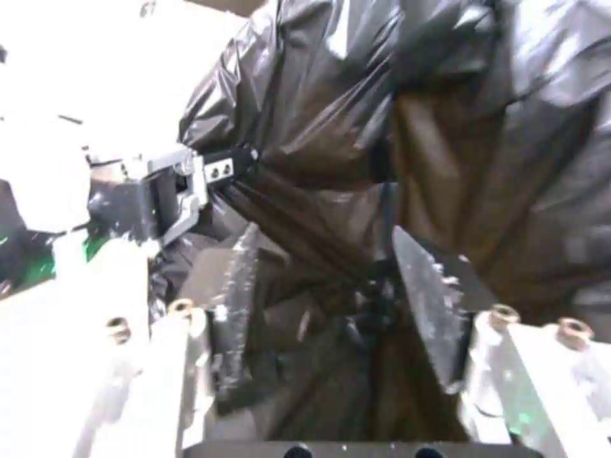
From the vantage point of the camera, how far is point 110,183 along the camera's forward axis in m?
0.157

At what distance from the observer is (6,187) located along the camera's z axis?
0.135 meters

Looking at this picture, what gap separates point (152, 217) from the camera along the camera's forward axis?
0.559 ft

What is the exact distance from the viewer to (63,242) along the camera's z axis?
14.8 centimetres

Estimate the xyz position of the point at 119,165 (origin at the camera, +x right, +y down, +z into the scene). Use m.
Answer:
(-0.103, -0.026, 0.167)

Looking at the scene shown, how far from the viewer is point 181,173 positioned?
194mm

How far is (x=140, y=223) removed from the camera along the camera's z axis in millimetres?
167

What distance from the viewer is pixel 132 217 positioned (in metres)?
0.165

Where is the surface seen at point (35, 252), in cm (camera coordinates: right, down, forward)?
(-13.0, 0.9, 14.5)

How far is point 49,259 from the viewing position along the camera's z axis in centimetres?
14.8

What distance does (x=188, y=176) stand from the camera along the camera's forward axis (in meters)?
0.203

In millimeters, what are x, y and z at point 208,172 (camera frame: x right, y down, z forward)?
(-71, -30, 224)
